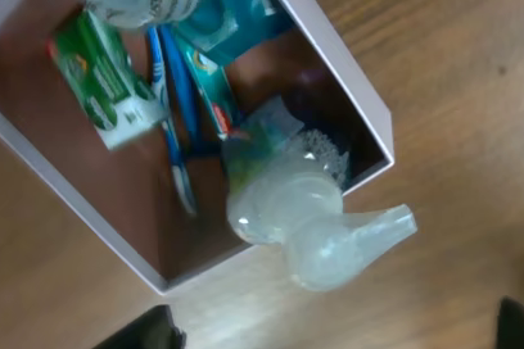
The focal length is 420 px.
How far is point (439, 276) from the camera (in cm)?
36.9
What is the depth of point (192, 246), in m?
0.334
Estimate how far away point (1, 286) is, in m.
0.453
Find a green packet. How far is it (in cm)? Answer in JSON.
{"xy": [121, 105], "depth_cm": 29.2}
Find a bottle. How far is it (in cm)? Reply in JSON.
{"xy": [287, 207], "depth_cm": 19.7}
